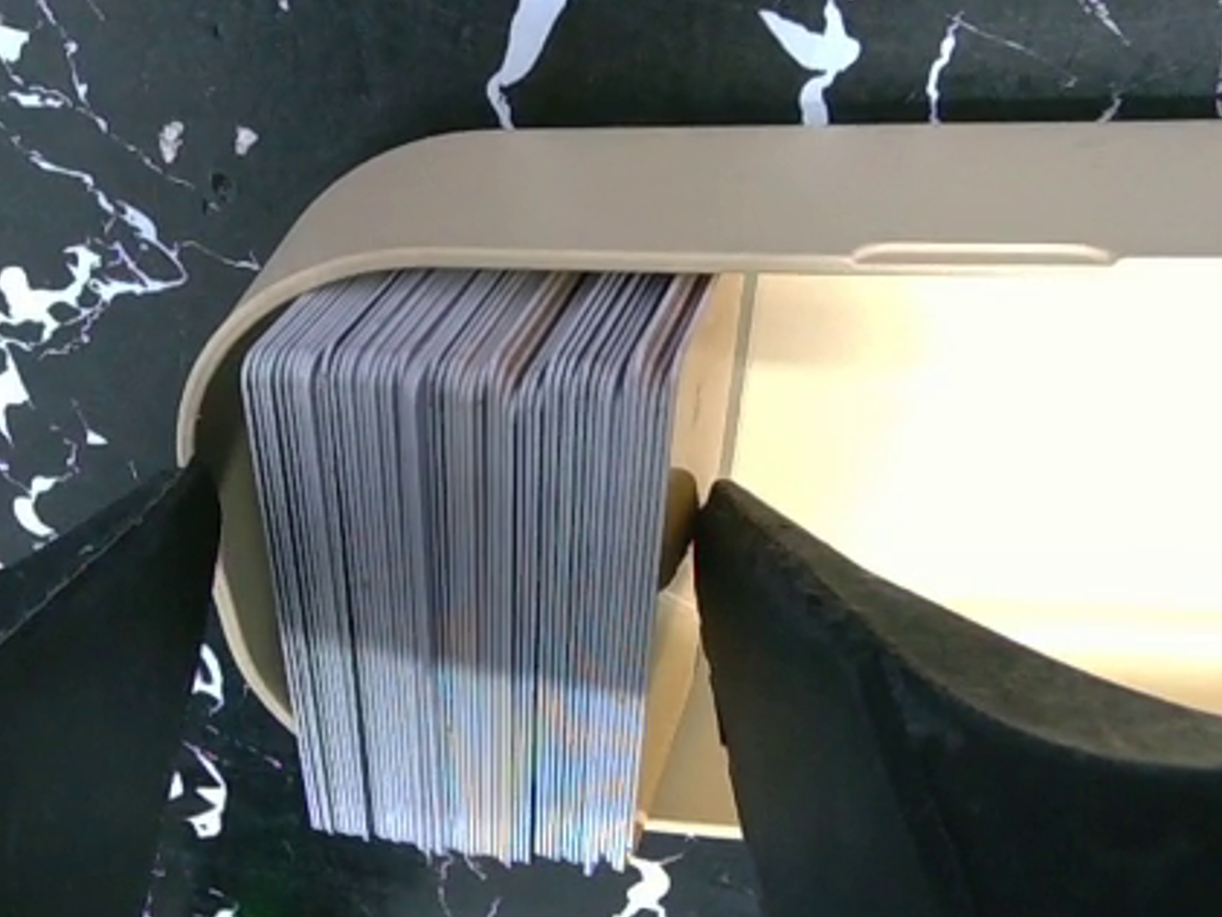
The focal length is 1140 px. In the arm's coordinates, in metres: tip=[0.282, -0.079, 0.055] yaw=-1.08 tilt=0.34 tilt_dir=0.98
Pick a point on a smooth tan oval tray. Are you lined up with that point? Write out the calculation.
Smooth tan oval tray: at (1075, 372)
Spot straight below the gripper: (450, 495)
Error right in the picture ≈ 0.086 m
Error up in the picture ≈ 0.003 m
Picture right, in the arm's axes = (cos(yaw), sin(yaw)) = (cos(-1.08), sin(-1.08)) = (0.471, -0.882)
Picture up, in the arm's axes = (-sin(yaw), cos(yaw)) = (0.882, 0.471)
Move = error right × picture right + error up × picture up = 0.086 × (0.471, -0.882) + 0.003 × (0.882, 0.471) = (0.043, -0.074) m
Target = tip + move = (0.282, -0.079) + (0.043, -0.074) = (0.325, -0.153) m
Distance to move = √(0.043² + (-0.074)²) = 0.086 m
Lined up (within 0.02 m)? 0.086 ≥ 0.02, so no
